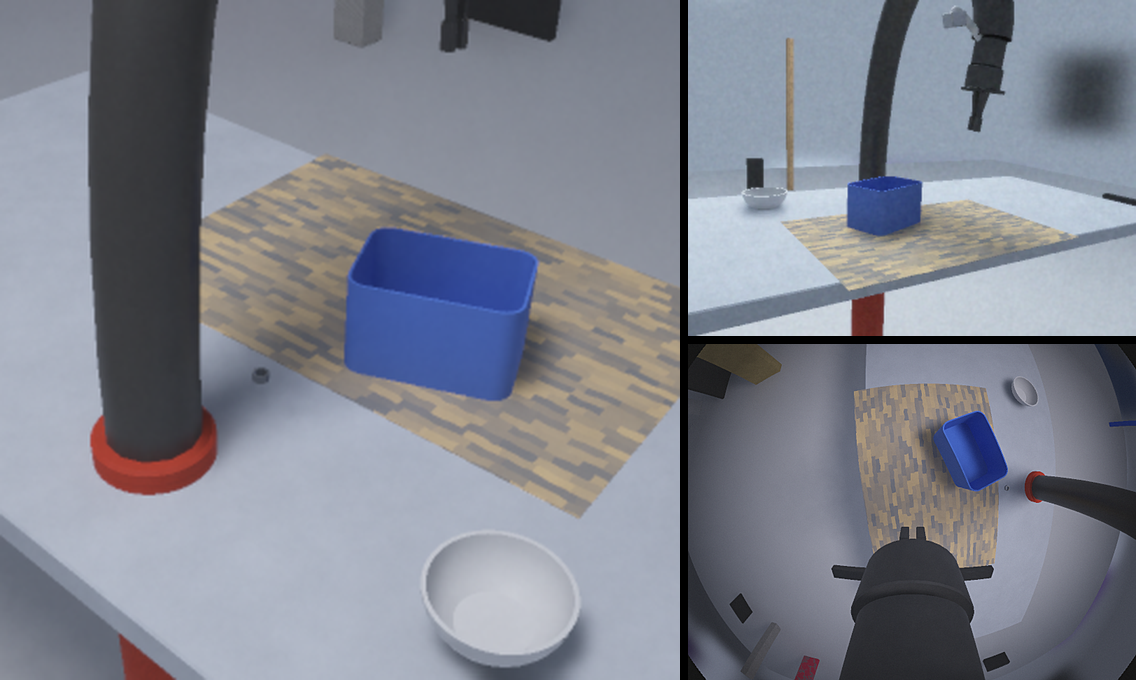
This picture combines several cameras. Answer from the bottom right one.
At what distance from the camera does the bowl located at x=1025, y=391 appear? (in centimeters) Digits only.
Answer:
31.0
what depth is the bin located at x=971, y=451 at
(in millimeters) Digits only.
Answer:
347
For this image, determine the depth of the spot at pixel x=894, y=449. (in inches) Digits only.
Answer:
13.3
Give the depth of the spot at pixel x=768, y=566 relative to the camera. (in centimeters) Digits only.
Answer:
104.5
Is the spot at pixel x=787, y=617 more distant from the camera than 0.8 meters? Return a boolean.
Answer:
true
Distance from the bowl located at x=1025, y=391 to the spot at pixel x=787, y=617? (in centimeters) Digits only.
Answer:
245.1
